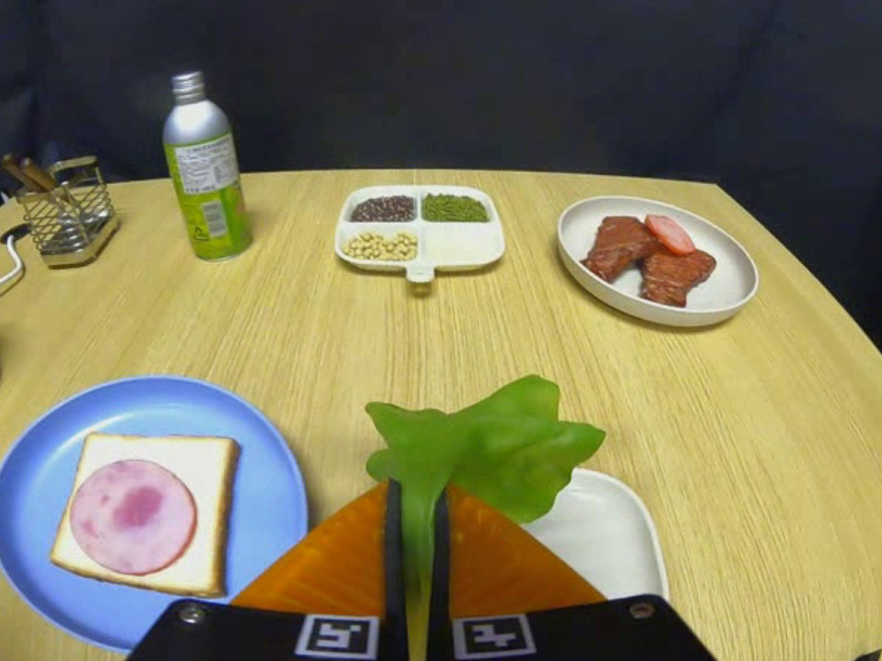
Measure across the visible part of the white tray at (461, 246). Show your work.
True size ≈ 16.5 cm
Edge pixels: (335, 234), (503, 234)
Size in pixels = 503 - 335 = 168 px
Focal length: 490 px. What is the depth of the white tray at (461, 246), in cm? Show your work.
Distance from the camera = focal length × true size / size in pixels = 490 × 16.5 / 168 = 48.1 cm
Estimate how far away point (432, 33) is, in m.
0.561
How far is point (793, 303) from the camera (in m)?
0.406
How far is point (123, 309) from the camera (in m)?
0.378
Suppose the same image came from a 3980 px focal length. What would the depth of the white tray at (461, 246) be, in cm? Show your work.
Distance from the camera = focal length × true size / size in pixels = 3980 × 16.5 / 168 = 390.9 cm
